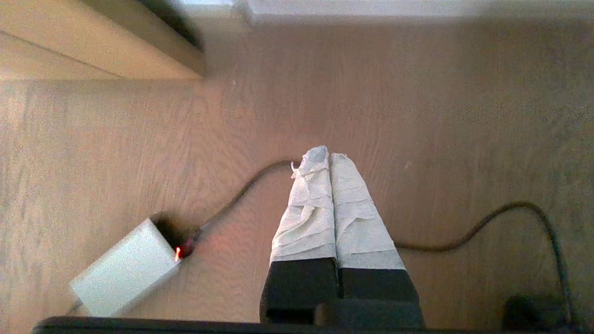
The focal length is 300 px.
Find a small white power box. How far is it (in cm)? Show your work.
Location: (122, 274)
Endpoints: (107, 251), (143, 296)
Size in pixels = √((143 − 107)² + (296 − 251)²) = 58 px
Real size ≈ 11.0 cm
Distance = focal length × real size / size in pixels = 300 × 11.0 / 58 = 56.9 cm
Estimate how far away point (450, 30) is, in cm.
54.8
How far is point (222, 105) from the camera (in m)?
0.584
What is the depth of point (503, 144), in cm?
55.4
